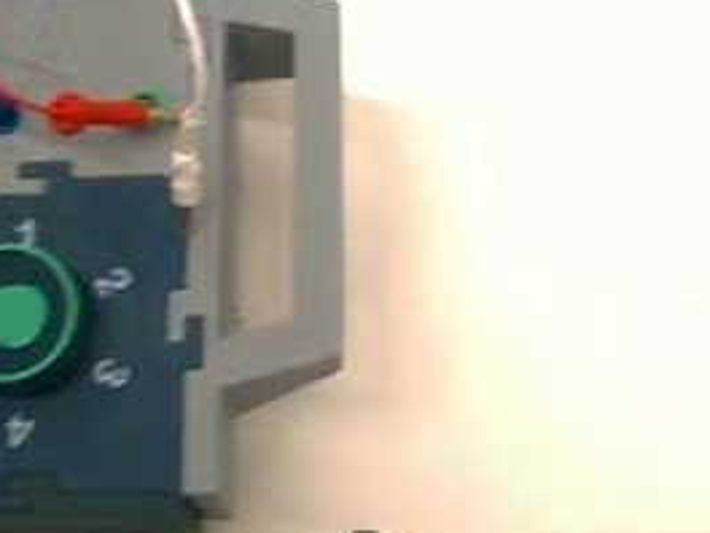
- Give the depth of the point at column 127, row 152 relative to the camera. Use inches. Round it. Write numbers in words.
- fourteen inches
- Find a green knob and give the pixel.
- column 4, row 316
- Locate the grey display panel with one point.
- not found
